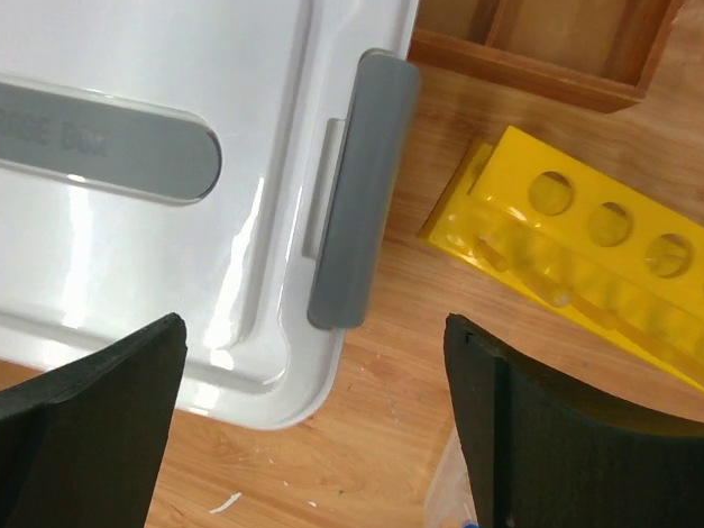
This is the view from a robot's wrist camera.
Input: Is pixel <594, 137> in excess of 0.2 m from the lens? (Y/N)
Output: Y
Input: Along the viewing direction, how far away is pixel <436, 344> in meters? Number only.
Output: 0.349
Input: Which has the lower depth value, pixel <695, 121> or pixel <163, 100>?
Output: pixel <163, 100>
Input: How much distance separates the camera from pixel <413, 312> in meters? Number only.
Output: 0.347
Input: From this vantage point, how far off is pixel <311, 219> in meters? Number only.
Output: 0.187
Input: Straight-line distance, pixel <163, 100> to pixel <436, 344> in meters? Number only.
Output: 0.243
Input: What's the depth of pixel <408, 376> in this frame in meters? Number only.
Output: 0.355
